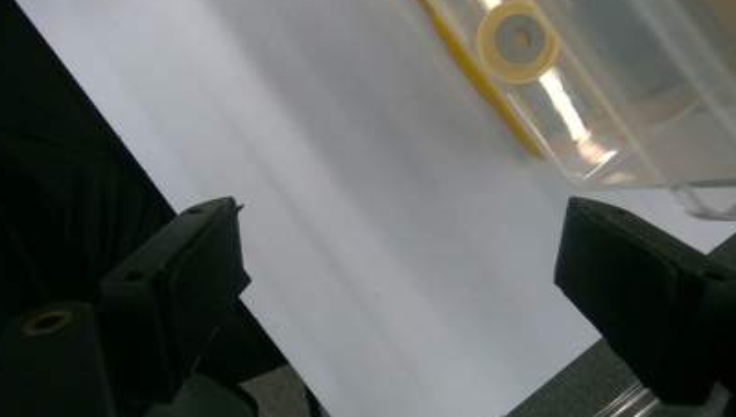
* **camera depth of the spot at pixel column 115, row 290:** 64 millimeters.
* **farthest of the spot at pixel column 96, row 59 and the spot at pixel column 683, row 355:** The spot at pixel column 96, row 59.
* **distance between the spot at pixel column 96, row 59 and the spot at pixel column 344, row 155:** 232 millimeters.
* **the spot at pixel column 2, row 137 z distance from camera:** 385 millimeters.
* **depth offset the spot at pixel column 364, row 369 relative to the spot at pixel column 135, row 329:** 294 millimeters.
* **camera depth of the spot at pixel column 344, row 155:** 360 millimeters.
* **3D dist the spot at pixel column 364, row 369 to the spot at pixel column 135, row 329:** 321 millimeters.
